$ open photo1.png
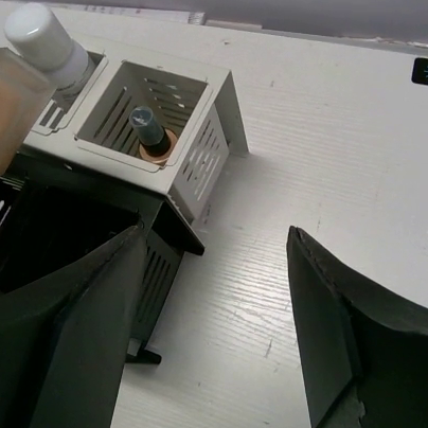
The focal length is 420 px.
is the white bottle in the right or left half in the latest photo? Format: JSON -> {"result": "left"}
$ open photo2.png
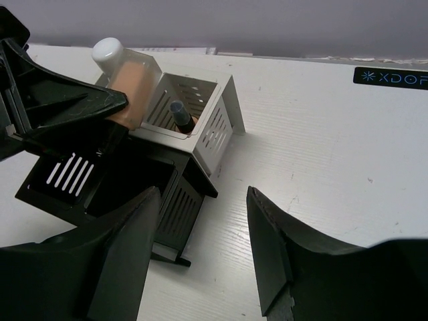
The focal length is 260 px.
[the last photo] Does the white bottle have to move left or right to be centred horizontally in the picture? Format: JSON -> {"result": "right"}
